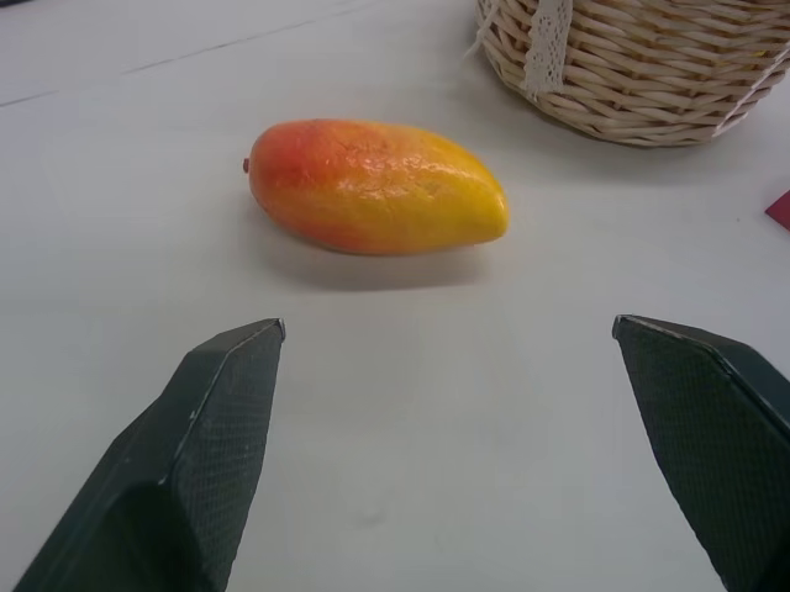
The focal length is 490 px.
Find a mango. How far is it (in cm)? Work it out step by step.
Pixel: (365, 188)
Edge pixels: (250, 181), (503, 195)
Span in pixels = sqrt((503 - 250)**2 + (195 - 181)**2) = 253 px
Real span ~ 10.7 cm
Distance from the camera = focal length * real span / span in pixels = 490 * 10.7 / 253 = 20.7 cm
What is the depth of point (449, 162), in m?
0.198
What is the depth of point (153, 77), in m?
0.291
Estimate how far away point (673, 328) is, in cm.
8.6
